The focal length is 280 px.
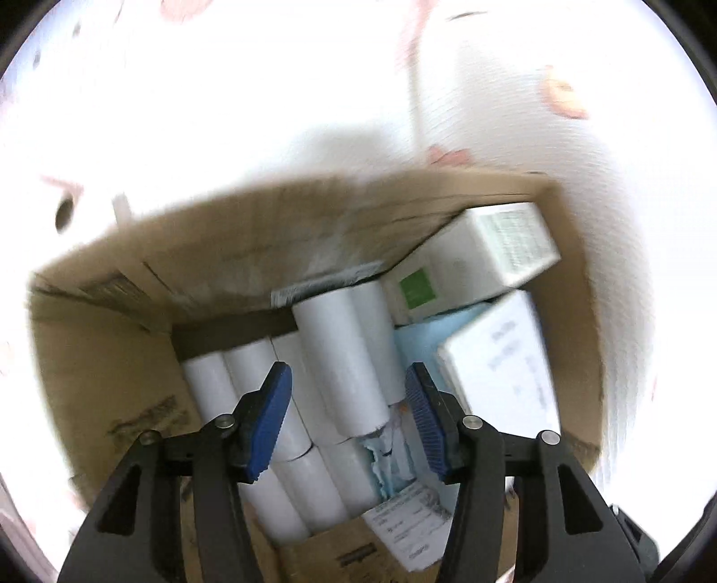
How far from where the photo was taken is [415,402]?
0.316ft

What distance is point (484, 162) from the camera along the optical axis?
24.9 centimetres

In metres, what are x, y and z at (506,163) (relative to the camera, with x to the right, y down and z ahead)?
(0.155, -0.143, 0.233)

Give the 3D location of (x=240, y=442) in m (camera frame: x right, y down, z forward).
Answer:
(-0.033, 0.040, 0.065)

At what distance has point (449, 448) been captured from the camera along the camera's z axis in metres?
0.065

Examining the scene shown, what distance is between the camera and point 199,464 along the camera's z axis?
5.2cm

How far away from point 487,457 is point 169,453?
0.290 feet

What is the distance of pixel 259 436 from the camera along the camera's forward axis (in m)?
0.071

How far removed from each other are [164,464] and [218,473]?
2.1cm

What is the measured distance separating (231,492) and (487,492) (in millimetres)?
59

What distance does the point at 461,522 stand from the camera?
0.131ft

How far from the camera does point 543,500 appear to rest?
4.1cm

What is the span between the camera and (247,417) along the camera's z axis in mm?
75
